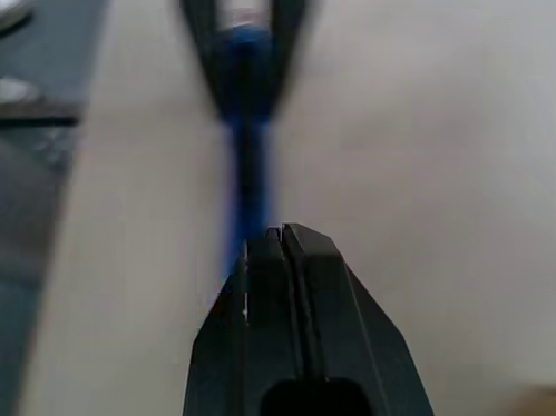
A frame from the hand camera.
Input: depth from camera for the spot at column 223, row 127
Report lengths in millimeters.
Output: 150 mm
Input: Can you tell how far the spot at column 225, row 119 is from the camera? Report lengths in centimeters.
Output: 14.7 cm
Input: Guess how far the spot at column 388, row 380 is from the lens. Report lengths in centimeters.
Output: 5.9 cm
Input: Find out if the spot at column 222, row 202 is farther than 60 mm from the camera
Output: yes
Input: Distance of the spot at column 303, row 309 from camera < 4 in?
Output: yes
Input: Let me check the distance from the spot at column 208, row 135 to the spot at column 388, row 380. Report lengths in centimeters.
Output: 11.0 cm
